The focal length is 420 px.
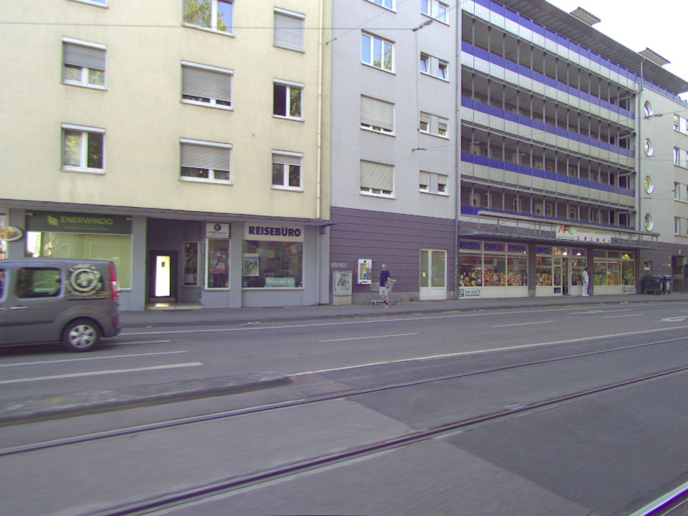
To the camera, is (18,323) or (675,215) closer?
(18,323)

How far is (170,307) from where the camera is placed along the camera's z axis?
14327 mm

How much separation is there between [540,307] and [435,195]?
22.5 feet

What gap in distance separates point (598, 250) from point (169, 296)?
2820 cm

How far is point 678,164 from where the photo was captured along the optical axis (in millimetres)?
37300

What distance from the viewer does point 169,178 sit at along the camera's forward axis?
14.8m

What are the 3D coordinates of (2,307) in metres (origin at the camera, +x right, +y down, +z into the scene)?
(-6.08, 0.84, 7.20)

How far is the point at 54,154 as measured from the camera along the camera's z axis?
13209mm

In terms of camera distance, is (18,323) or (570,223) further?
(570,223)

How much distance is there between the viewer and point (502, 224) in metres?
24.0

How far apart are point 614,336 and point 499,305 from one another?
31.5 ft

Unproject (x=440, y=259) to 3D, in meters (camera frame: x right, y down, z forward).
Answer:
(4.83, 0.09, 21.52)

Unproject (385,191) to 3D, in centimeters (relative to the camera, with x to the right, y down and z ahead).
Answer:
(186, -293, 1945)

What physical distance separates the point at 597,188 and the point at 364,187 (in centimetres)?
1983

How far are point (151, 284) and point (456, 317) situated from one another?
39.3ft

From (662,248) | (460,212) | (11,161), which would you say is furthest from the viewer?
(662,248)

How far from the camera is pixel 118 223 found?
46.3 feet

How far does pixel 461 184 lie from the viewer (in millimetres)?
24945

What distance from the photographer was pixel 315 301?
1710 cm

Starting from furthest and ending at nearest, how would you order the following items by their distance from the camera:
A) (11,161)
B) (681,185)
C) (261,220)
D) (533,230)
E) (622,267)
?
(681,185) > (622,267) > (533,230) > (261,220) > (11,161)

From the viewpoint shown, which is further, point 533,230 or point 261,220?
point 533,230

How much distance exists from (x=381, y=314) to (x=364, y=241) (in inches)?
175

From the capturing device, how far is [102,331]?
8.15m
